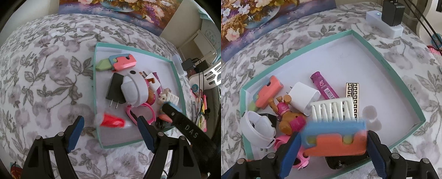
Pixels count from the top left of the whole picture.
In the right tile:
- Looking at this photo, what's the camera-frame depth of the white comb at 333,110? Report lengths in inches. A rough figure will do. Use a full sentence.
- The white comb at 333,110 appears at a camera distance of 5 inches.
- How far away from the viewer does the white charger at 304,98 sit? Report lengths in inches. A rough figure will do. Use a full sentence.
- The photo places the white charger at 304,98 at a depth of 6 inches.
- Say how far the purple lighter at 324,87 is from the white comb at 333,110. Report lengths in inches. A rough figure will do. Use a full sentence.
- The estimated distance from the white comb at 333,110 to the purple lighter at 324,87 is 3 inches.
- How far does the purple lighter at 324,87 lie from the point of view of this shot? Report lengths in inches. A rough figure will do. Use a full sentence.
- From the lens, the purple lighter at 324,87 is about 7 inches away.
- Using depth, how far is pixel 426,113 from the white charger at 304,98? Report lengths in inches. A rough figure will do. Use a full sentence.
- The Euclidean distance from pixel 426,113 to the white charger at 304,98 measures 8 inches.
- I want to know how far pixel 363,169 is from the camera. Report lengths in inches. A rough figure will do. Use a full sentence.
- Pixel 363,169 lies at roughly 5 inches from the camera.
